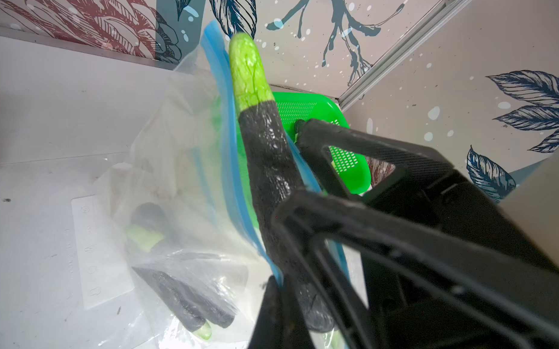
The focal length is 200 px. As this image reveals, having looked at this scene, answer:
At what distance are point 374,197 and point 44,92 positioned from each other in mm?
489

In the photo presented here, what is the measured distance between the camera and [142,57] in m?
0.44

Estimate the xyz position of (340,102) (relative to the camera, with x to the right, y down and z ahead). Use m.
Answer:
(0.250, -0.278, 0.830)

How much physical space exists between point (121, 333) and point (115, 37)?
19.33 inches

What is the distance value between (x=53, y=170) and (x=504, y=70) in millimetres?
872

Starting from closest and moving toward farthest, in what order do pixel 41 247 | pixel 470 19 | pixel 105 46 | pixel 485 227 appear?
1. pixel 485 227
2. pixel 41 247
3. pixel 105 46
4. pixel 470 19

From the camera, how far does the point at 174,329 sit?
29.4 cm

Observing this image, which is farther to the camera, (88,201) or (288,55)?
(288,55)

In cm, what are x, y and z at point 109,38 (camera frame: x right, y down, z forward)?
(-34.3, -25.7, 40.1)

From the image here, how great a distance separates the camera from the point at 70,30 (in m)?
0.37

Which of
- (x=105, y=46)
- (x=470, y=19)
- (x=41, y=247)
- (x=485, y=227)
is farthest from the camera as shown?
(x=470, y=19)

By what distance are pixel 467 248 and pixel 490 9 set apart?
72.3 cm

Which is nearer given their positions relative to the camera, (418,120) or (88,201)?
(88,201)

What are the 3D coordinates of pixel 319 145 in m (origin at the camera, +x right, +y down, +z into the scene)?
(0.021, -0.014, 0.107)

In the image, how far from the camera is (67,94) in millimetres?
330

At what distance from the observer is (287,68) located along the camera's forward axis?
0.61 m

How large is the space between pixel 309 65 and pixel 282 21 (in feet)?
0.57

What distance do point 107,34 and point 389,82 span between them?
76.9 centimetres

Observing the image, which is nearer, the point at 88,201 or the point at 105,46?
the point at 88,201

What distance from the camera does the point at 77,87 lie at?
34.1 cm

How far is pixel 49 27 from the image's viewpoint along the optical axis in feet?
1.17

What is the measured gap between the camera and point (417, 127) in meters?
0.61

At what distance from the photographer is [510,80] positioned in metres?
0.44
